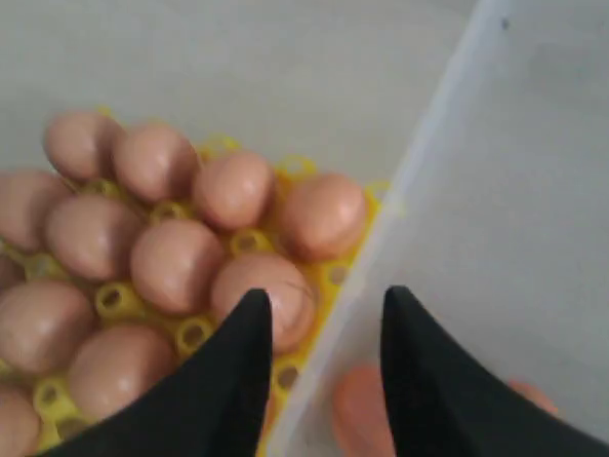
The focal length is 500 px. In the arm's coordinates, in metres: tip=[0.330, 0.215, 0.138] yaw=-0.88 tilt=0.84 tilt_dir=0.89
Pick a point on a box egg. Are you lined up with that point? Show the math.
Box egg: pixel (359, 416)
Going straight down, the gripper lands at: (375, 374)
Gap right in the picture ≈ -0.006 m
Gap up in the picture ≈ -0.017 m
Picture right, in the arm's axes = (cos(yaw), sin(yaw)) = (cos(-0.88), sin(-0.88)) = (0.637, -0.771)
Picture up, in the arm's axes = (-sin(yaw), cos(yaw)) = (0.771, 0.637)
Move = gap right × picture right + gap up × picture up = -0.006 × (0.637, -0.771) + (-0.017) × (0.771, 0.637) = (-0.017, -0.006) m
Goal = tip + move = (0.330, 0.215) + (-0.017, -0.006) = (0.313, 0.209) m
Length of the move = √((-0.017)² + (-0.006)²) = 0.018 m
Lined up (within 0.02 m)? 0.018 < 0.02, so yes
